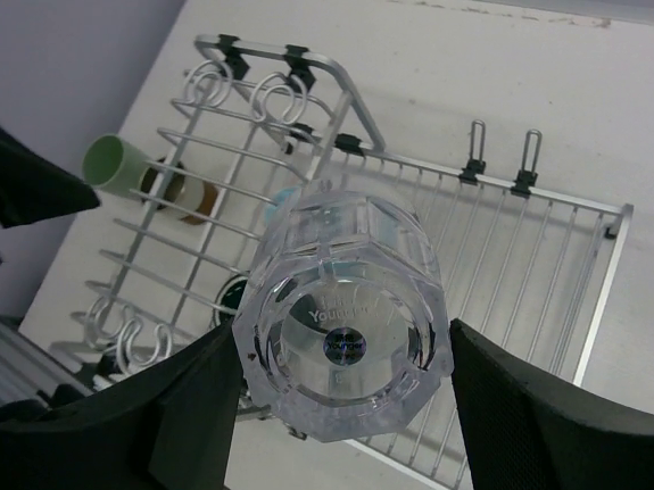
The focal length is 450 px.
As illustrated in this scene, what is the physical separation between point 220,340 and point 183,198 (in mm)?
512

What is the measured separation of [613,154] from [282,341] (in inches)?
19.34

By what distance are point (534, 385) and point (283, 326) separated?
75 millimetres

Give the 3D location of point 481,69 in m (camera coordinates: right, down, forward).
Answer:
(0.195, -0.221, 0.555)

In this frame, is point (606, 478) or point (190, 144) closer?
point (606, 478)

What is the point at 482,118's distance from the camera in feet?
1.770

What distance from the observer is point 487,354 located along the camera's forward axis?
3.67 inches

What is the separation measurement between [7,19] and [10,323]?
1.506ft

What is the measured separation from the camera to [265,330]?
13.2cm

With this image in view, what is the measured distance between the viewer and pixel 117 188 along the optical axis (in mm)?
611

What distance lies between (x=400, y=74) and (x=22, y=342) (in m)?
0.706

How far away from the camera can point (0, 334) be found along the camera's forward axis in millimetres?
742

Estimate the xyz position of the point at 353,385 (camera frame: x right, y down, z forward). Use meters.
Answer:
(0.008, 0.044, 0.139)

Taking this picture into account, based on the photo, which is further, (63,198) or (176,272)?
(176,272)

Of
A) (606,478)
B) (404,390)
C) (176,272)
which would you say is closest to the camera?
(606,478)

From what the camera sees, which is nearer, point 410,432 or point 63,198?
point 63,198

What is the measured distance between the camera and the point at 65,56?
695 millimetres

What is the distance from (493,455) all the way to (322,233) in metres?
0.079

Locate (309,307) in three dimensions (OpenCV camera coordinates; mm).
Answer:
(-5, 18, 131)

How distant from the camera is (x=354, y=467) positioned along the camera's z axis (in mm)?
501

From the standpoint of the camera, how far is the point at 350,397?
13.9cm

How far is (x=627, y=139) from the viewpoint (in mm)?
473

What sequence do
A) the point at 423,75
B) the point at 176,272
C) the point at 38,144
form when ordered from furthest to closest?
the point at 38,144, the point at 176,272, the point at 423,75
